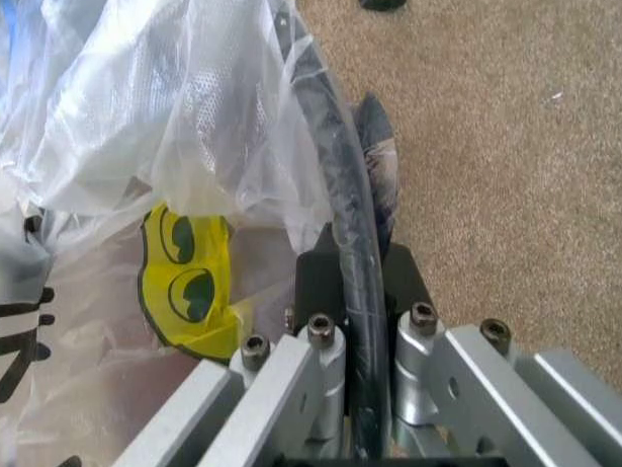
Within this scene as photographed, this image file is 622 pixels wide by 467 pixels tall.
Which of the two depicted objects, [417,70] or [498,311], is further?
[417,70]

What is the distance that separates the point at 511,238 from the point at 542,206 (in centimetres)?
3.6

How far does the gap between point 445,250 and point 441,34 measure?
19.0 cm

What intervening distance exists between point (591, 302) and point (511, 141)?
0.13 metres

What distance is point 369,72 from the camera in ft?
1.34

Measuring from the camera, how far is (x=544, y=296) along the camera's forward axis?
302mm

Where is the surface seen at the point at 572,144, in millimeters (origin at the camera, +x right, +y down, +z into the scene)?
(251, -64, 312)

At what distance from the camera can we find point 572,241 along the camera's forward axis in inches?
11.86

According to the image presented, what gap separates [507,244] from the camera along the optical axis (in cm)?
32.1

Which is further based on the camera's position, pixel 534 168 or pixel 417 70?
pixel 417 70

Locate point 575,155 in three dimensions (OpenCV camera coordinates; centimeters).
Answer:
(25.2, -5.6, 31.0)

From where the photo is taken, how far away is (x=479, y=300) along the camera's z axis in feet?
1.06

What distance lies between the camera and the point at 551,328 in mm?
297

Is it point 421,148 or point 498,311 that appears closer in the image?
point 498,311

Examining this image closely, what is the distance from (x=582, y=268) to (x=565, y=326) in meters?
0.04

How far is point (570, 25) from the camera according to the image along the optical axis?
0.33 metres

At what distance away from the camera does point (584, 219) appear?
30.0cm

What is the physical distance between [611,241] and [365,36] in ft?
0.99

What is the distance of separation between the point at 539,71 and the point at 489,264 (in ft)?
0.52

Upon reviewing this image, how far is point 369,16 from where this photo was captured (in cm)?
41.6

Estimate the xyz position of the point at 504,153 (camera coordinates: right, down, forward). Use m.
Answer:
(0.198, -0.061, 0.335)
